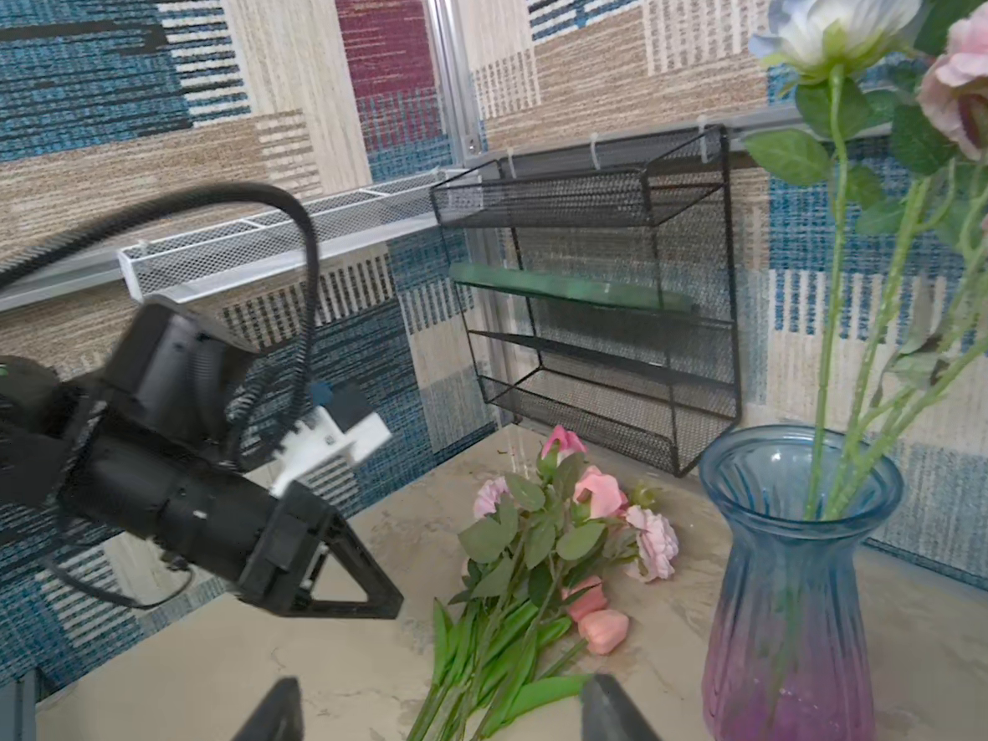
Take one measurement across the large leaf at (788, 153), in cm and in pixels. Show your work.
Real size ≈ 4.9 cm
Edge pixels: (752, 135), (827, 173)
Size in pixels = sqrt((827 - 752)^2 + (173 - 135)^2) = 84 px
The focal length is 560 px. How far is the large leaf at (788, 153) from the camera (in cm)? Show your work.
Distance = focal length * real size / size in pixels = 560 * 4.9 / 84 = 32.7 cm
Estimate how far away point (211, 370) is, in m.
0.33
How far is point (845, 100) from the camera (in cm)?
34.9
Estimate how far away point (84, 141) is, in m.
0.59
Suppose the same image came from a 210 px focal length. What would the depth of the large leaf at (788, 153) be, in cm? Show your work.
Distance = focal length * real size / size in pixels = 210 * 4.9 / 84 = 12.2 cm
